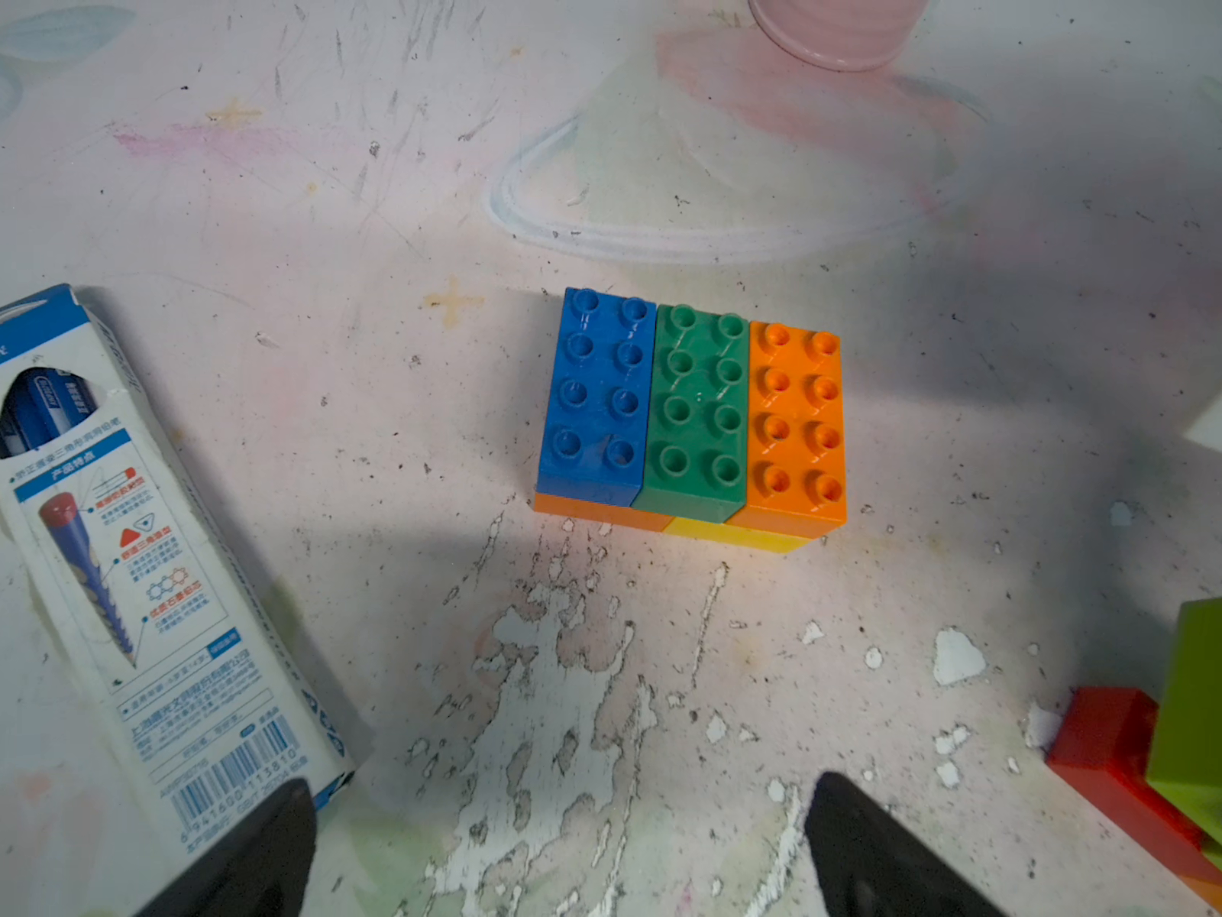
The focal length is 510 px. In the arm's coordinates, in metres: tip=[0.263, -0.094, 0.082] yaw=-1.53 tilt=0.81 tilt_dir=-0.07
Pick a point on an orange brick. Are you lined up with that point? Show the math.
Orange brick: at (795, 387)
Going straight down, the gripper lands at: (536, 738)
Gap right in the image: about 0.082 m
Gap up in the image: about 0.102 m
Image right, in the arm's axes = (cos(yaw), sin(yaw)) = (cos(-1.53), sin(-1.53)) = (0.041, -0.999)
Image up, in the arm's axes = (-sin(yaw), cos(yaw)) = (0.999, 0.041)
Move = gap right * image right + gap up * image up = 0.082 * (0.041, -0.999) + 0.102 * (0.999, 0.041) = (0.105, -0.078) m
Target = tip + move = (0.263, -0.094) + (0.105, -0.078) = (0.368, -0.172) m
Length of the move = sqrt(0.105^2 + (-0.078)^2) = 0.131 m
Lined up (within 0.02 m)? 0.131 >= 0.02, so no
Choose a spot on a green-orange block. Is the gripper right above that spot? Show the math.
Green-orange block: at (693, 485)
Going straight down, the gripper lands at: (536, 738)
Gap right in the image: about 0.045 m
Gap up in the image: about 0.068 m
Image right, in the arm's axes = (cos(yaw), sin(yaw)) = (cos(-1.53), sin(-1.53)) = (0.041, -0.999)
Image up, in the arm's axes = (-sin(yaw), cos(yaw)) = (0.999, 0.041)
Move = gap right * image right + gap up * image up = 0.045 * (0.041, -0.999) + 0.068 * (0.999, 0.041) = (0.070, -0.042) m
Target = tip + move = (0.263, -0.094) + (0.070, -0.042) = (0.333, -0.136) m
Length of the move = sqrt(0.070^2 + (-0.042)^2) = 0.082 m
Lined up (within 0.02 m)? 0.082 >= 0.02, so no
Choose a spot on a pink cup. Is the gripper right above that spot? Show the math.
Pink cup: at (831, 33)
Going straight down, the gripper lands at: (536, 738)
Gap right in the image: about 0.144 m
Gap up in the image: about 0.304 m
Image right, in the arm's axes = (cos(yaw), sin(yaw)) = (cos(-1.53), sin(-1.53)) = (0.041, -0.999)
Image up, in the arm's axes = (-sin(yaw), cos(yaw)) = (0.999, 0.041)
Move = gap right * image right + gap up * image up = 0.144 * (0.041, -0.999) + 0.304 * (0.999, 0.041) = (0.310, -0.131) m
Target = tip + move = (0.263, -0.094) + (0.310, -0.131) = (0.573, -0.225) m
Length of the move = sqrt(0.310^2 + (-0.131)^2) = 0.337 m
Lined up (within 0.02 m)? 0.337 >= 0.02, so no
